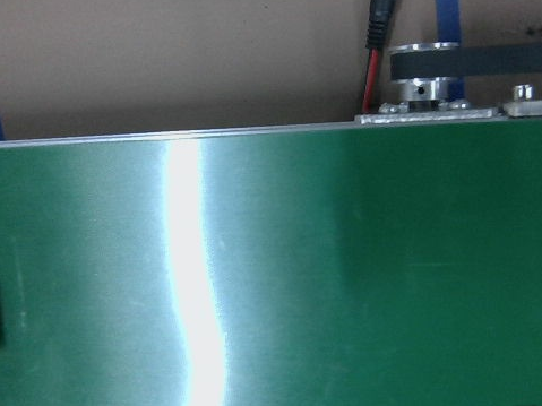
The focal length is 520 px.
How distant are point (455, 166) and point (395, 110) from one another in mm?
30

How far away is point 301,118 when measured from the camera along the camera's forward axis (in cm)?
25.5

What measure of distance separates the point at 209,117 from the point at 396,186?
0.116m

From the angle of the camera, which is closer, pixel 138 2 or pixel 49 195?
pixel 49 195

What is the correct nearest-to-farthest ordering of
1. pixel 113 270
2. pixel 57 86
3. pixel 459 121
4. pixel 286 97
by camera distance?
1. pixel 459 121
2. pixel 113 270
3. pixel 286 97
4. pixel 57 86

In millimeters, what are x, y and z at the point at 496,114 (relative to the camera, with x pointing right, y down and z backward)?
(76, -30, -173)

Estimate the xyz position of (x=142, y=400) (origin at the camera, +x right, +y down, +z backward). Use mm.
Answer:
(-56, 86, -229)

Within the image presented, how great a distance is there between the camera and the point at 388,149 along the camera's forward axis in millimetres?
184

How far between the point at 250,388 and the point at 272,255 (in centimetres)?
5.9

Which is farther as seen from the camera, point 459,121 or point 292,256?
point 292,256

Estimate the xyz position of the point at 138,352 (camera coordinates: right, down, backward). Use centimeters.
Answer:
(-5.6, 6.4, -22.5)

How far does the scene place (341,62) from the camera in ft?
0.806

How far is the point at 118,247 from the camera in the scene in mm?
218

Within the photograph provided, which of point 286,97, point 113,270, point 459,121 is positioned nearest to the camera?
point 459,121

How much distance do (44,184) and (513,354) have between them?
19.6cm

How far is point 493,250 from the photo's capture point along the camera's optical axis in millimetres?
182

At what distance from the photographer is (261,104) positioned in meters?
0.259

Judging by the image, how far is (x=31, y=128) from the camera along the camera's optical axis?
0.291m

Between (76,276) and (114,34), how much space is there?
123 mm

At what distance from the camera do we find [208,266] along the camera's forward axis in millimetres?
210

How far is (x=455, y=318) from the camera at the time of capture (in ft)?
0.625

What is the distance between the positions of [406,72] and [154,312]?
5.52 inches

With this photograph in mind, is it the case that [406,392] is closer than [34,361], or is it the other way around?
[406,392]
